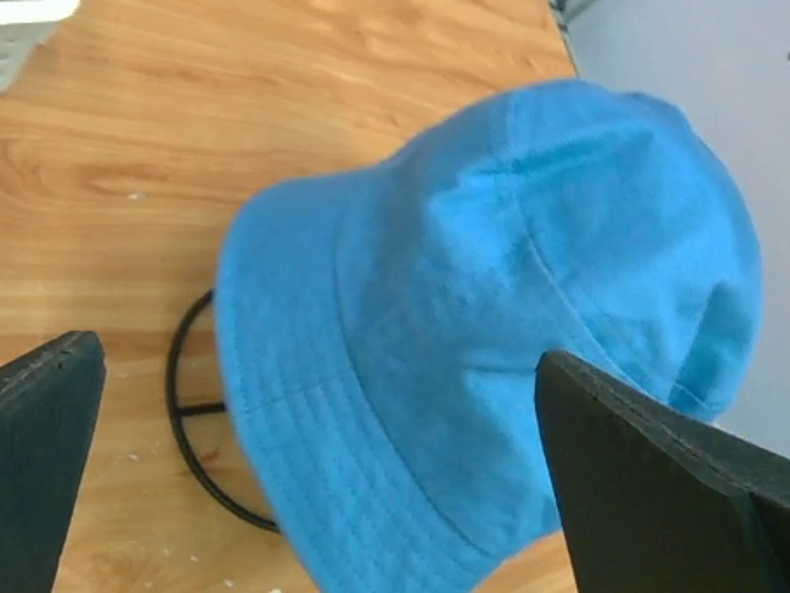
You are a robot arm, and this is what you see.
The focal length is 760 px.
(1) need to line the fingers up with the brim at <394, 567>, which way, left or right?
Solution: right
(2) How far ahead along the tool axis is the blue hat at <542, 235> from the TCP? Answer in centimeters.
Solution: around 8.2 cm
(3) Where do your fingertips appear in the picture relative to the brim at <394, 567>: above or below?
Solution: above
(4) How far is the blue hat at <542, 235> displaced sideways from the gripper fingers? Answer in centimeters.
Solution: 6.9 cm right
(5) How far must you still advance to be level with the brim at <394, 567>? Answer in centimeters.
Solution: around 0.6 cm
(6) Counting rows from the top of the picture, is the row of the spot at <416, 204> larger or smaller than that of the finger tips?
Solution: smaller
